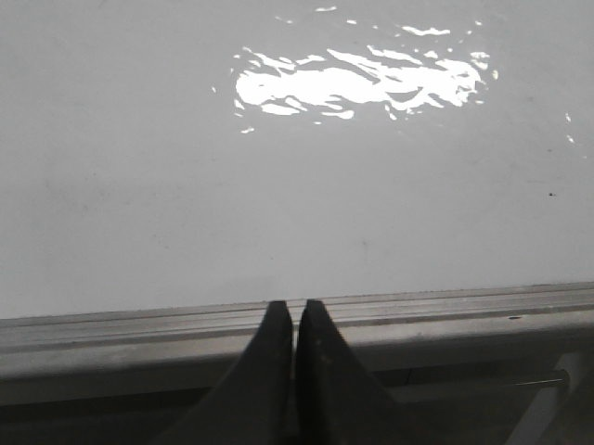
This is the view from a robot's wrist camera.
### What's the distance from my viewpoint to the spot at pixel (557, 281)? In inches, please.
approximately 7.2 inches

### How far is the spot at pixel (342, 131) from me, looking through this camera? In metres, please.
approximately 0.189 metres

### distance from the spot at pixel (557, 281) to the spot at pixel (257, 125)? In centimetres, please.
approximately 13.5 centimetres

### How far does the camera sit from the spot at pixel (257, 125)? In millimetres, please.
approximately 185 millimetres

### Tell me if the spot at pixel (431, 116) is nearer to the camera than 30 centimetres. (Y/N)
Y

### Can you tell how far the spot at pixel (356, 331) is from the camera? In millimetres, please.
approximately 166 millimetres

